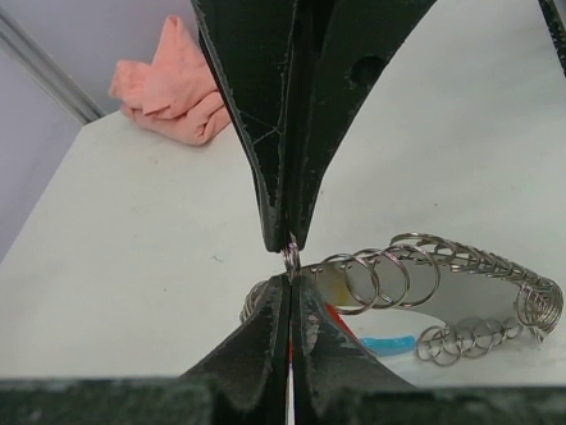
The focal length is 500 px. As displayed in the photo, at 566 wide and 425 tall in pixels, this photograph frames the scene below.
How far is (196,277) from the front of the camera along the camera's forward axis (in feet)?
1.486

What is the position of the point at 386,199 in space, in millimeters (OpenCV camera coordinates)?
(82, -11, 394)

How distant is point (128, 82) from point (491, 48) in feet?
1.527

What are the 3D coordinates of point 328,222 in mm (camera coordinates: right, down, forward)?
(38, 8, 411)

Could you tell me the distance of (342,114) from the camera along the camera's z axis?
0.123 m

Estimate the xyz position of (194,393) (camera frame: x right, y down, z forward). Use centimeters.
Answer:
(-0.6, 1.2, 3.4)

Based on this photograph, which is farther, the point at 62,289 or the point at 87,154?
the point at 87,154

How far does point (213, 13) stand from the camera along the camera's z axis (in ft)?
0.298

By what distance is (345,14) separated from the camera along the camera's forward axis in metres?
0.093

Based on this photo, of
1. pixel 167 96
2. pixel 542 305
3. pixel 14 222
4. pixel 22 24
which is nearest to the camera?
pixel 542 305

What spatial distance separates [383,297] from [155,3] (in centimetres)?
68.7

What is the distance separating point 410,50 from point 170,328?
1.170 ft

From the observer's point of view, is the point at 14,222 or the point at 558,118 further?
the point at 14,222

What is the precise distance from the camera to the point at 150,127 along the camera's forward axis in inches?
26.59

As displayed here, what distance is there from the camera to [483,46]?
45.3 cm

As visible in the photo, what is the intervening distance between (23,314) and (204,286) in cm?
26.3

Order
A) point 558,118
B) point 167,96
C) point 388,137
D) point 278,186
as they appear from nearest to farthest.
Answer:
point 278,186 → point 558,118 → point 388,137 → point 167,96

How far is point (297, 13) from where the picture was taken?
102 millimetres

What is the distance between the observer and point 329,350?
0.089m

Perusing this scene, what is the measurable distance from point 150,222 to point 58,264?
0.459 feet

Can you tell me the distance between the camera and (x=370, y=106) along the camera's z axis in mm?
483

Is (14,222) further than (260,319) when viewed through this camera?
Yes

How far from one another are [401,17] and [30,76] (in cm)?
87.0
